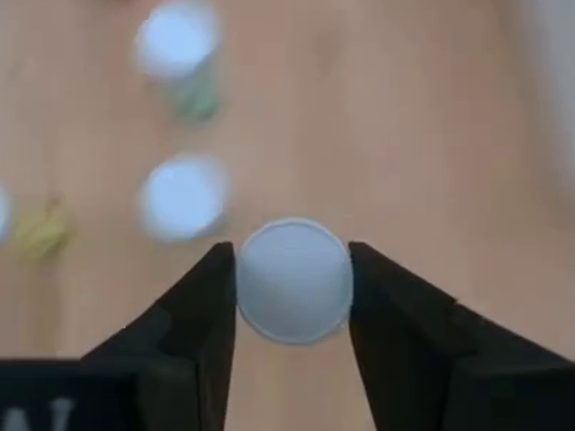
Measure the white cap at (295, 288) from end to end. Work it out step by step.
Real size ~ 2.7 cm
Endpoints: (295, 219), (295, 344)
Size in the image = 344 - 219 = 125 px
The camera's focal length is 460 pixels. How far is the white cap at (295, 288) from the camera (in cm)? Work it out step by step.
Distance from the camera = focal length * real size / size in the image = 460 * 2.7 / 125 = 9.9 cm
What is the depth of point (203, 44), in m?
0.159
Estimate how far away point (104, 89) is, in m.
0.221
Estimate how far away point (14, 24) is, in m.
0.227
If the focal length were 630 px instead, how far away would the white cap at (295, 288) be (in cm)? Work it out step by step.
Distance from the camera = focal length * real size / size in the image = 630 * 2.7 / 125 = 13.6 cm
